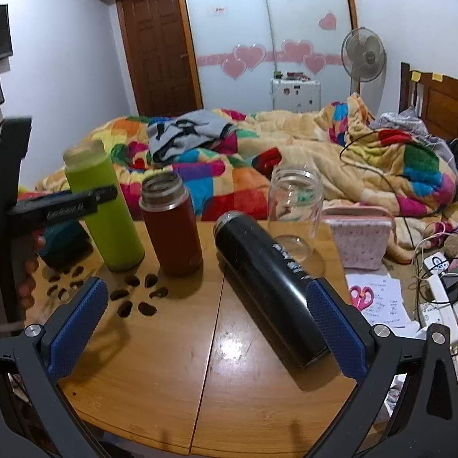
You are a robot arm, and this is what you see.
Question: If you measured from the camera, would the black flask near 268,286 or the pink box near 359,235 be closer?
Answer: the black flask

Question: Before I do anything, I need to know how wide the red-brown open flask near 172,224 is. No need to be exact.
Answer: 6 cm

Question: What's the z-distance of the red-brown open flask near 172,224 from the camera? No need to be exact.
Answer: 26 cm

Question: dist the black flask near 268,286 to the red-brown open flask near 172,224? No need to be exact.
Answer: 12 cm

